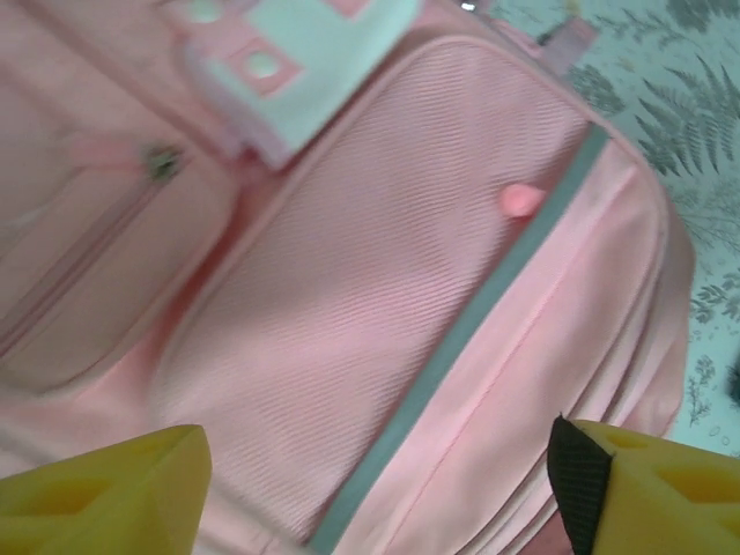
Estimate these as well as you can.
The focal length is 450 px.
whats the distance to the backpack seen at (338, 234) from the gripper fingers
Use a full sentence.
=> Distance from the claw tips to the backpack seen at (338, 234) is estimated at 10.2 centimeters.
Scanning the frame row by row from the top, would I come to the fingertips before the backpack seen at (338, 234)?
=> No.
